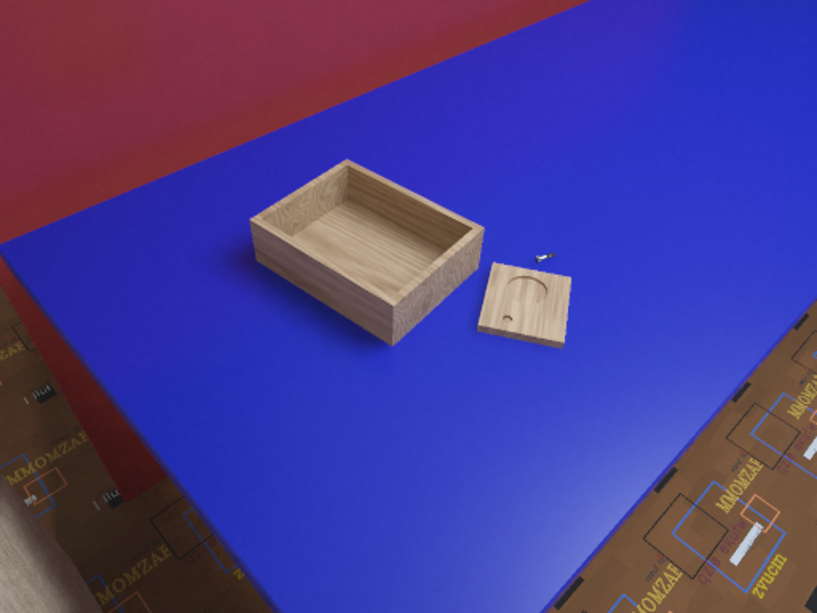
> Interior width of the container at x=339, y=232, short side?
13.7 centimetres
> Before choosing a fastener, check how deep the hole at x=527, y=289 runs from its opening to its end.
0.4 centimetres
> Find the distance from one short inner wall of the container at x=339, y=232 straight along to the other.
18.2 centimetres
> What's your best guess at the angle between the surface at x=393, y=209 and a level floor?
90 degrees
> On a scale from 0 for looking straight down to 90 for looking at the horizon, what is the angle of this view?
44 degrees
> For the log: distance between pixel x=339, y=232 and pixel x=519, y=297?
22.4 centimetres
